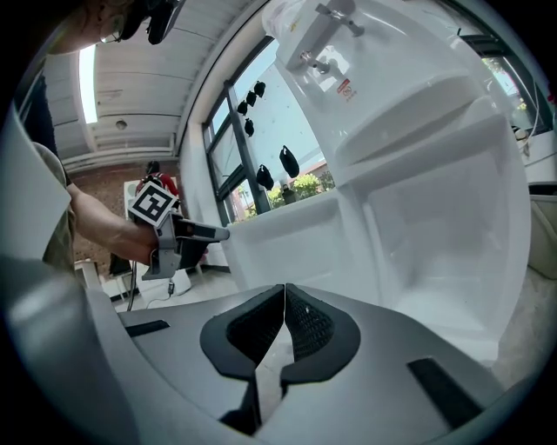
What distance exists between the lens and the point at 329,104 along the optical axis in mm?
204

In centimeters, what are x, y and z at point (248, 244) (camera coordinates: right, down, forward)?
(-8.2, 5.0, 28.8)

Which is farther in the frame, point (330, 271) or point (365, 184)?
point (330, 271)

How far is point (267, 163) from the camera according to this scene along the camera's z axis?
3.855 feet

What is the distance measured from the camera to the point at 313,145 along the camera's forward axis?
86.9 centimetres

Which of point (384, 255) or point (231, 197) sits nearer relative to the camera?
point (384, 255)

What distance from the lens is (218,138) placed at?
5.377 feet

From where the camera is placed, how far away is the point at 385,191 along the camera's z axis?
19.4 cm

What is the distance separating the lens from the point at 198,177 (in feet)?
5.696

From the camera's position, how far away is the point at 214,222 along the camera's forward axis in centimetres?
180.5

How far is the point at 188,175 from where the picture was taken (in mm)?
1886

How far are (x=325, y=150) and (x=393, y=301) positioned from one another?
1.190 ft

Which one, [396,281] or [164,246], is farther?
[396,281]

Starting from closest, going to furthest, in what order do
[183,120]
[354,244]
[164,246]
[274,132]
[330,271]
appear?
[164,246], [354,244], [330,271], [274,132], [183,120]

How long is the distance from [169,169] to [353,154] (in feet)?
12.001

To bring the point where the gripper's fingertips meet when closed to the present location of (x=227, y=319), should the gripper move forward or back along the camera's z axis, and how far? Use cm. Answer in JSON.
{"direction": "back", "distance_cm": 4.6}

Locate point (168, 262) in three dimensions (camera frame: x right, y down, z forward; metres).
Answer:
(-0.198, 0.069, 0.176)

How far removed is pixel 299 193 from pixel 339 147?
0.853m

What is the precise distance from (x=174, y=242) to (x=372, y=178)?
0.344 m

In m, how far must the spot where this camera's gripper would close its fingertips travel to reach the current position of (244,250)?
0.197

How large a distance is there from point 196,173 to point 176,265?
2.092m

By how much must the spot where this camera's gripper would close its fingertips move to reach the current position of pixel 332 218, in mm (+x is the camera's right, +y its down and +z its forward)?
(105, -61, 159)

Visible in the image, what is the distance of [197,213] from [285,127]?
5.609 ft

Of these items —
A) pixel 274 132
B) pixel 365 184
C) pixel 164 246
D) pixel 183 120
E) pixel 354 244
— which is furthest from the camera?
pixel 183 120

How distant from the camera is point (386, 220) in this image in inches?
8.22

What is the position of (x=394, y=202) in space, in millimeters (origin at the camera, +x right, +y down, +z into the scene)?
(190, -34, 188)

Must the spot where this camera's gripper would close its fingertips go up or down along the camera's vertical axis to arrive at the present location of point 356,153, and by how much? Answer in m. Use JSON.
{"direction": "up", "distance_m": 0.158}
